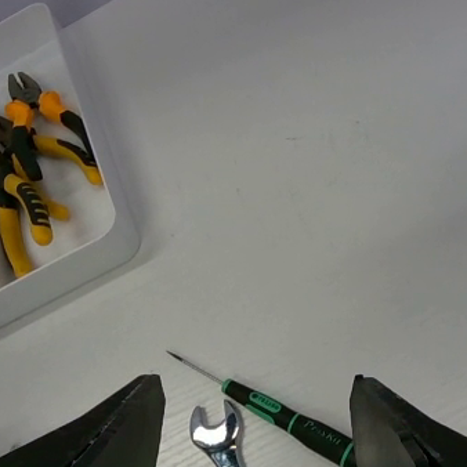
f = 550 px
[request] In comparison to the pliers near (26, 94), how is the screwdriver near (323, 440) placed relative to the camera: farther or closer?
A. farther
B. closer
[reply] B. closer
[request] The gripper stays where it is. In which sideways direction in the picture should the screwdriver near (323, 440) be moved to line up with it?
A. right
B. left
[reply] B. left
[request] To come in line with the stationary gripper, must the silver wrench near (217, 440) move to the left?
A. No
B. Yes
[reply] A. No
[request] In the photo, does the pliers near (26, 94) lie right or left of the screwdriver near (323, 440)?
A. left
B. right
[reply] A. left
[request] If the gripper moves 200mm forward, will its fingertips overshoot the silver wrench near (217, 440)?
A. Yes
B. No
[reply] A. Yes
